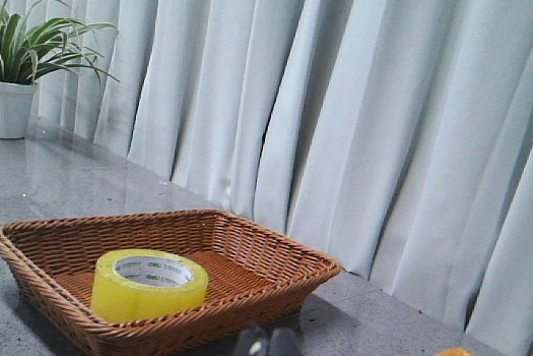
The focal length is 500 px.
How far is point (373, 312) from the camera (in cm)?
66.8
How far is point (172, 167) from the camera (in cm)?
112.6
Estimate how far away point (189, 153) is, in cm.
106.0
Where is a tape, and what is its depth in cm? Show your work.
Pixel: (128, 295)
Opposite edges: (93, 286), (206, 286)
Size in pixels = 206 - 93 = 113 px
Actual size ≈ 10.4 cm
Distance = focal length · actual size / size in pixels = 500 · 10.4 / 113 = 46.0 cm
